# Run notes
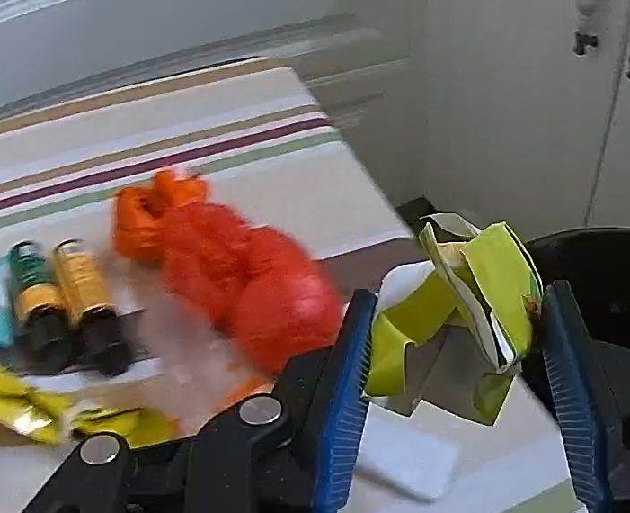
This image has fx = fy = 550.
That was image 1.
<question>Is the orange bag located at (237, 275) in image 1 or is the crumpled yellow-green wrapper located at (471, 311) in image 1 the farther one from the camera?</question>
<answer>The orange bag sits farther back.</answer>
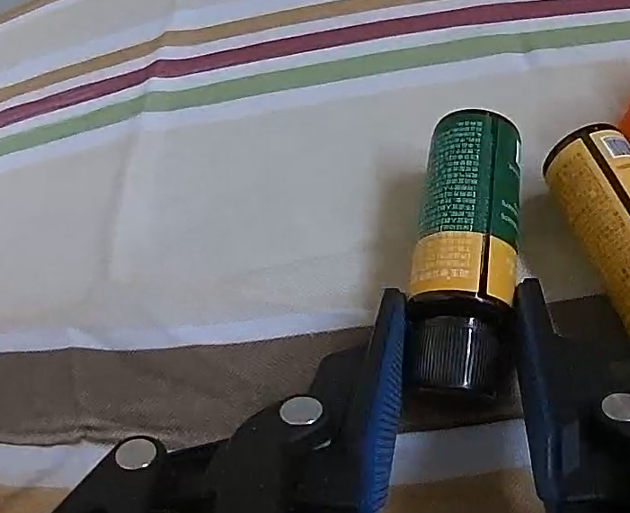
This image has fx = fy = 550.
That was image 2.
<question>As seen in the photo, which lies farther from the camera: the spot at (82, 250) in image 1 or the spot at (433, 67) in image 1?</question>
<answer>The spot at (433, 67) in image 1, it's more distant.</answer>
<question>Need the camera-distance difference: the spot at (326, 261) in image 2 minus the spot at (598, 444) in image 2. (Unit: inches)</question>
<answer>3 inches more distance.</answer>
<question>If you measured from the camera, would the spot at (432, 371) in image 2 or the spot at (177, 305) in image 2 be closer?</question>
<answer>Pretty sure it's the spot at (432, 371) in image 2.</answer>
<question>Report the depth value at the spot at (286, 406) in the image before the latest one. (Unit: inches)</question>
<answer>Somewhere near 3 inches.</answer>
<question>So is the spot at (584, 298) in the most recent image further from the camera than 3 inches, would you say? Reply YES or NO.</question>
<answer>YES</answer>
